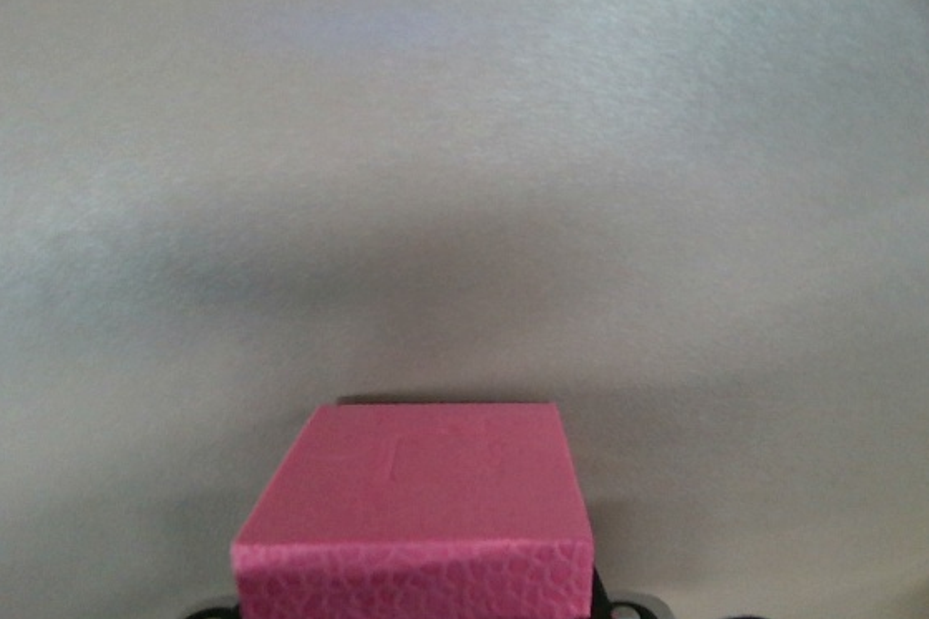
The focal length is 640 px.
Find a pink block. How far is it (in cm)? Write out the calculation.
Position in the image: (413, 548)
Endpoints: (233, 558), (591, 558)
Apparent size = 591 - 233 = 358 px
Real size ≈ 5.6 cm
Distance = focal length × real size / apparent size = 640 × 5.6 / 358 = 10.0 cm
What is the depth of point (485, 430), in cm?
14.2
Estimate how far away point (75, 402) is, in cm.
16.6
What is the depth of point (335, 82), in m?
0.146
